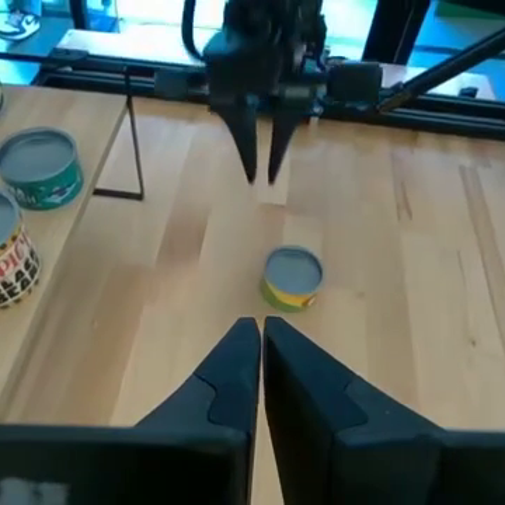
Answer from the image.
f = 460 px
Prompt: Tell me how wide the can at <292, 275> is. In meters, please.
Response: 0.061

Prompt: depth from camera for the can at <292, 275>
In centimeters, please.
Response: 47.5

